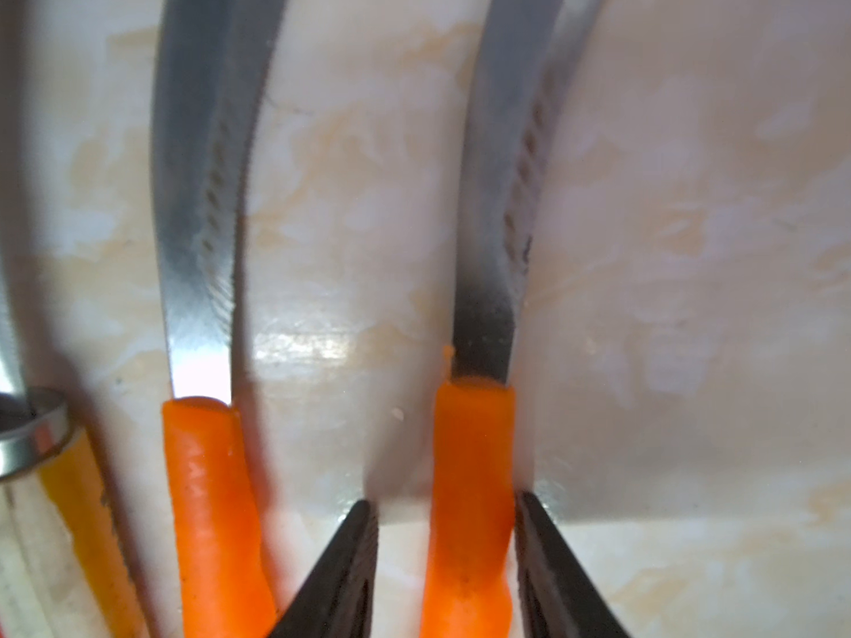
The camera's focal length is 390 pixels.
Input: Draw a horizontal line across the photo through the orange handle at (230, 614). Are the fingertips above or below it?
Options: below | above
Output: above
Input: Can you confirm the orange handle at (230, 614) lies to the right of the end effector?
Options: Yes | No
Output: No
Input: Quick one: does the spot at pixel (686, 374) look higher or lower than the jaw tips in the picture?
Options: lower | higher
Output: higher
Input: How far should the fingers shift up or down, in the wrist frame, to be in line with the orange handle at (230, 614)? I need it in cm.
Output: Down by 1.6 cm.
